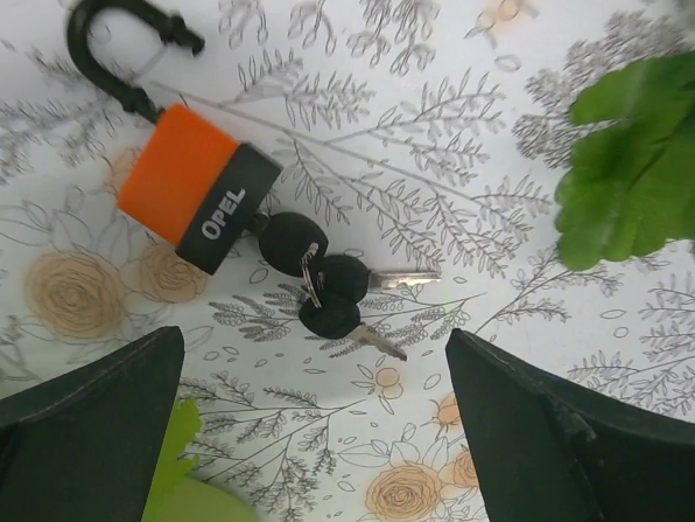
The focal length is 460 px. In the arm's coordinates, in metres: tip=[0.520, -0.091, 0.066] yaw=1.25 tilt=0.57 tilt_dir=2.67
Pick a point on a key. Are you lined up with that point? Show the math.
Key: pixel (337, 320)
Going straight down, the gripper lands at: (308, 302)
Offset right in the image ≈ 0.011 m
Offset up in the image ≈ -0.008 m
Image right, in the arm's axes = (cos(yaw), sin(yaw)) = (cos(1.25), sin(1.25)) = (0.315, 0.949)
Image up, in the arm's axes = (-sin(yaw), cos(yaw)) = (-0.949, 0.315)
Move = offset right × image right + offset up × image up = 0.011 × (0.315, 0.949) + (-0.008) × (-0.949, 0.315) = (0.011, 0.008) m
New position = tip + move = (0.520, -0.091) + (0.011, 0.008) = (0.531, -0.083) m
Length of the move = √(0.011² + 0.008²) = 0.014 m
Lined up (within 0.02 m)? 0.014 < 0.02, so yes
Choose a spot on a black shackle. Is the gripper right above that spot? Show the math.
Black shackle: pixel (172, 29)
Going straight down, the gripper lands at: (308, 302)
Offset right in the image ≈ -0.045 m
Offset up in the image ≈ 0.097 m
Image right, in the arm's axes = (cos(yaw), sin(yaw)) = (cos(1.25), sin(1.25)) = (0.315, 0.949)
Image up, in the arm's axes = (-sin(yaw), cos(yaw)) = (-0.949, 0.315)
Move = offset right × image right + offset up × image up = -0.045 × (0.315, 0.949) + 0.097 × (-0.949, 0.315) = (-0.106, -0.012) m
New position = tip + move = (0.520, -0.091) + (-0.106, -0.012) = (0.414, -0.103) m
Length of the move = √((-0.106)² + (-0.012)²) = 0.107 m
Lined up (within 0.02 m)? 0.107 ≥ 0.02, so no
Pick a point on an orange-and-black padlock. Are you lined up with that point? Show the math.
Orange-and-black padlock: pixel (197, 186)
Going straight down, the gripper lands at: (308, 302)
Offset right in the image ≈ -0.038 m
Offset up in the image ≈ 0.047 m
Image right, in the arm's axes = (cos(yaw), sin(yaw)) = (cos(1.25), sin(1.25)) = (0.315, 0.949)
Image up, in the arm's axes = (-sin(yaw), cos(yaw)) = (-0.949, 0.315)
Move = offset right × image right + offset up × image up = -0.038 × (0.315, 0.949) + 0.047 × (-0.949, 0.315) = (-0.057, -0.021) m
New position = tip + move = (0.520, -0.091) + (-0.057, -0.021) = (0.463, -0.112) m
Length of the move = √((-0.057)² + (-0.021)²) = 0.061 m
Lined up (within 0.02 m)? 0.061 ≥ 0.02, so no
